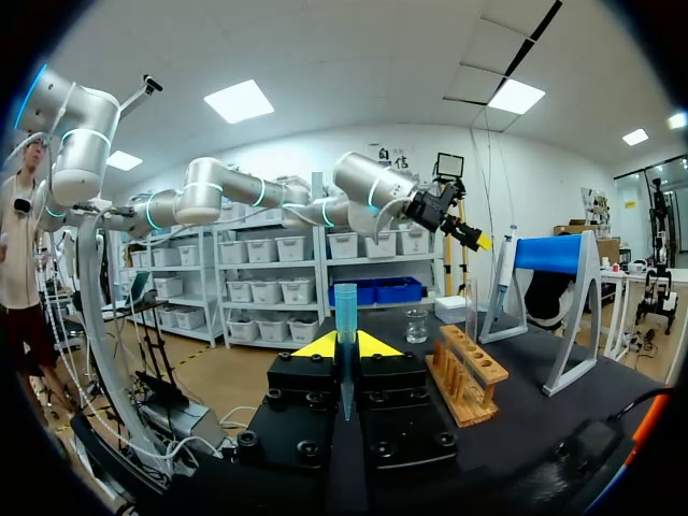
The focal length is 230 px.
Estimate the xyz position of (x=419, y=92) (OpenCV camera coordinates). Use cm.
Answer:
(75.6, -166.8, 189.1)

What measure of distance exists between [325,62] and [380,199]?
1.838 m

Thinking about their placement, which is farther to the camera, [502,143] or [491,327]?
[502,143]

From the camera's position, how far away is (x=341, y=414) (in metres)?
0.300

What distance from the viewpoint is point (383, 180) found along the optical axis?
0.467 m

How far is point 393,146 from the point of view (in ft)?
8.401

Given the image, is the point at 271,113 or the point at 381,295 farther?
the point at 271,113

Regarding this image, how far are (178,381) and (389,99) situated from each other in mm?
3398

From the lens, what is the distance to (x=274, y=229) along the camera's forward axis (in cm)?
260.3

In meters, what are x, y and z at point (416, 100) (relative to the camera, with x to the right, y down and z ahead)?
(0.756, -1.664, 2.034)

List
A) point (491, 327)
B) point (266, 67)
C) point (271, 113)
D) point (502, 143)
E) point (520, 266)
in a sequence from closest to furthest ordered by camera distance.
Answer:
1. point (520, 266)
2. point (491, 327)
3. point (266, 67)
4. point (271, 113)
5. point (502, 143)

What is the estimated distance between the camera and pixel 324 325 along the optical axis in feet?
2.655

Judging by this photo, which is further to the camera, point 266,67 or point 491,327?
point 266,67

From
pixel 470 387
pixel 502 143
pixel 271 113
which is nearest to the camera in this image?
pixel 470 387

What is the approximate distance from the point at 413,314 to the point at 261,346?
2210 millimetres

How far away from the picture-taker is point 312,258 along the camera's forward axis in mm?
2255

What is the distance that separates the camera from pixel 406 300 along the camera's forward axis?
1.966 metres

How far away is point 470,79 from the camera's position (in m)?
1.524

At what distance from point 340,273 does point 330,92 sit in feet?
6.576

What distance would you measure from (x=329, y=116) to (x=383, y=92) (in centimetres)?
73.1

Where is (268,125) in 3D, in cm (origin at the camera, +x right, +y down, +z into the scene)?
(-99.2, -155.5, 238.2)

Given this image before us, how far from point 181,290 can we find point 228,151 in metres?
2.128

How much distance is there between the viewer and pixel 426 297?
2074mm
